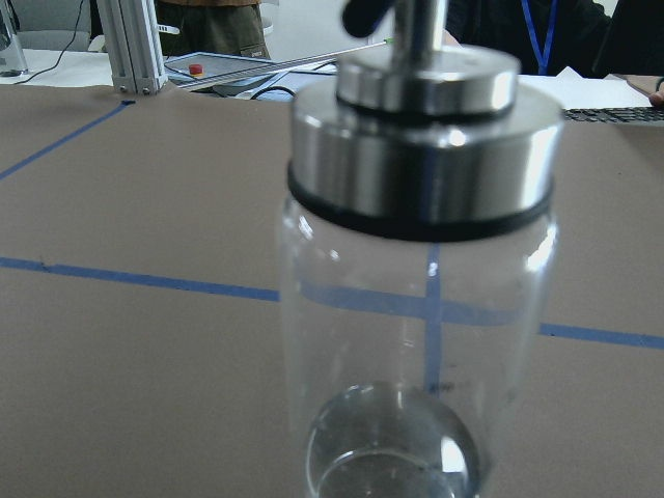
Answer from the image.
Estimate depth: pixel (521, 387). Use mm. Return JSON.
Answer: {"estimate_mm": 244}
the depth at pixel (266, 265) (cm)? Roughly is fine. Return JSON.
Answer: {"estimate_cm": 33}
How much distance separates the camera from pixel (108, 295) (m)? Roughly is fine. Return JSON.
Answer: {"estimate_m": 0.30}
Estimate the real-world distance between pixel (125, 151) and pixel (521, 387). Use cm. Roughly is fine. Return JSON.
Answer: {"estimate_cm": 43}
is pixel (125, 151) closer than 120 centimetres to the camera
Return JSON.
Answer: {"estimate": true}
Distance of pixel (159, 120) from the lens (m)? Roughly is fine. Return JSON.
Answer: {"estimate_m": 0.58}
